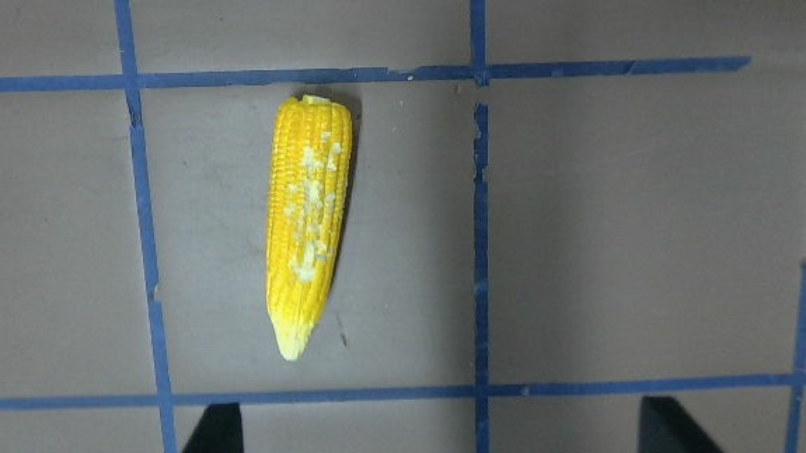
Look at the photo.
the corn at (314, 129) lateral side relative to the gripper	left
the corn at (314, 129) along-axis offset from the gripper tips (metres)	0.26
